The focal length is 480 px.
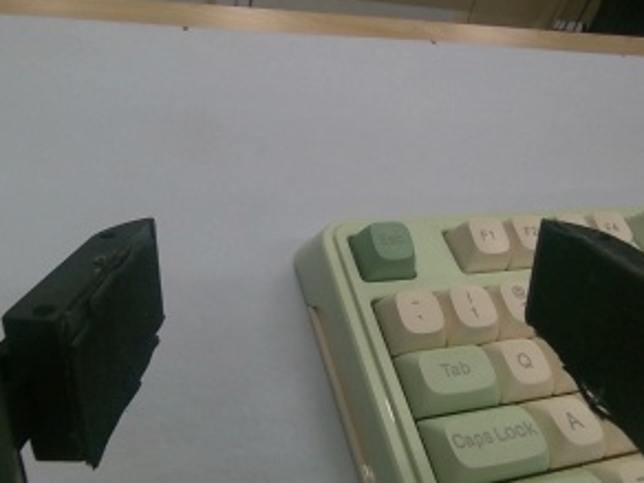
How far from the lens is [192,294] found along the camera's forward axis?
0.575ft

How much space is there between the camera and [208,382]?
0.153 metres

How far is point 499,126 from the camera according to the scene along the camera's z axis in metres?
0.314

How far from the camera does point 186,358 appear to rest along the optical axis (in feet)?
0.516

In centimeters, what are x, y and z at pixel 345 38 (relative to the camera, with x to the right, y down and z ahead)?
(1.7, -15.7, 37.0)

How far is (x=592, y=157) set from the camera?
0.309m

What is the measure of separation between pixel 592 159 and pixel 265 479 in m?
0.279

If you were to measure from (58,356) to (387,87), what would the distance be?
29.9 centimetres

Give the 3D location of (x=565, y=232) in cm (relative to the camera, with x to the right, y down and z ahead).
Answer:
(4.6, -0.2, 9.2)

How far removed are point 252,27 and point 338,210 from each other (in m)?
0.219

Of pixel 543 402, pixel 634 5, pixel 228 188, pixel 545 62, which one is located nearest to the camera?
pixel 543 402

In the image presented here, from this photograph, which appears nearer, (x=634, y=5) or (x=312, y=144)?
(x=312, y=144)

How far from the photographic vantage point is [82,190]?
20.0cm

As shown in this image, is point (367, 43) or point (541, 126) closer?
point (541, 126)

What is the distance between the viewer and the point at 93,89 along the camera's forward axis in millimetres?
256

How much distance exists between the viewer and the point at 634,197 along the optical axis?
0.935 ft

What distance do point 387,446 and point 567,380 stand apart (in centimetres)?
6.0

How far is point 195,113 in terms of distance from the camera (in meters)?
0.258

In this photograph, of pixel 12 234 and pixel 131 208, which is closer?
pixel 12 234

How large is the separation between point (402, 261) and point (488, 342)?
1.41 inches

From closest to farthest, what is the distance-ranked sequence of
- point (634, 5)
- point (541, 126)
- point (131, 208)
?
point (131, 208), point (541, 126), point (634, 5)

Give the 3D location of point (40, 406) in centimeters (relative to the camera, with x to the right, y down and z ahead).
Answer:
(-3.9, 2.3, 6.4)

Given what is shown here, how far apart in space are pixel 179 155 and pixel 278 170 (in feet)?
0.161
